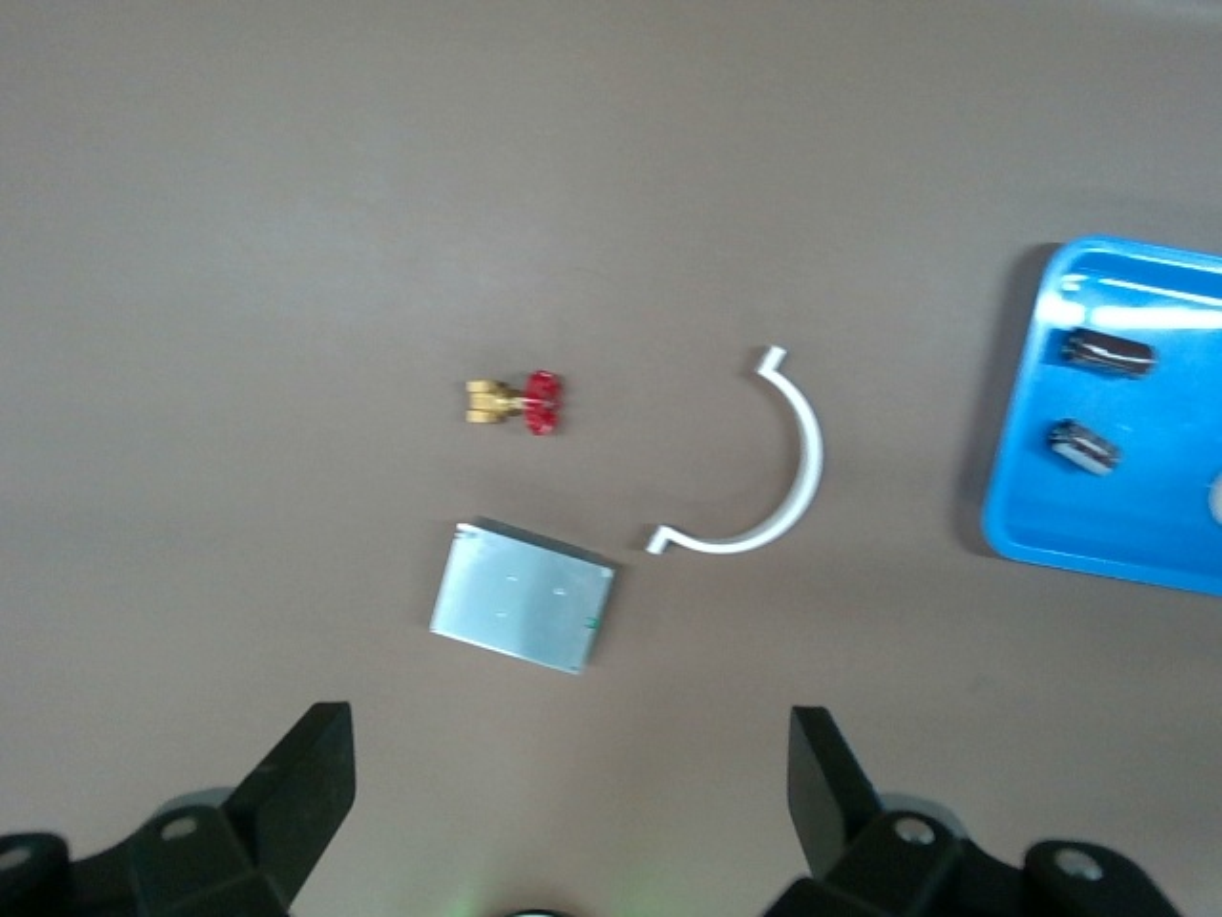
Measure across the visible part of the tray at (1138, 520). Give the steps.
True span ≈ 26.5 cm
Edges: (1098, 574), (1155, 245)
Apparent span = √((1155 - 1098)² + (574 - 245)²) = 334 px
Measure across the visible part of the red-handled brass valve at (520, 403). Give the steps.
True span ≈ 7.5 cm
Edges: (468, 403), (560, 403)
Apparent span = 560 - 468 = 92 px
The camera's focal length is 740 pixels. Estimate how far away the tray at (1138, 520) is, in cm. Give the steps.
Distance from the camera = focal length · true span / apparent span = 740 · 26.5 / 334 = 58.7 cm
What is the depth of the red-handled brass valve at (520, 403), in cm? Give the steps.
Distance from the camera = focal length · true span / apparent span = 740 · 7.5 / 92 = 60.3 cm
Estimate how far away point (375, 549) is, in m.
0.65
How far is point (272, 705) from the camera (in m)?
0.67
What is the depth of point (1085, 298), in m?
0.60
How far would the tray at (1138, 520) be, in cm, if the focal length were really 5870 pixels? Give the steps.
Distance from the camera = focal length · true span / apparent span = 5870 · 26.5 / 334 = 465.7 cm
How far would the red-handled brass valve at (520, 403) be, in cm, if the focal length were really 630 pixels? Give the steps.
Distance from the camera = focal length · true span / apparent span = 630 · 7.5 / 92 = 51.4 cm
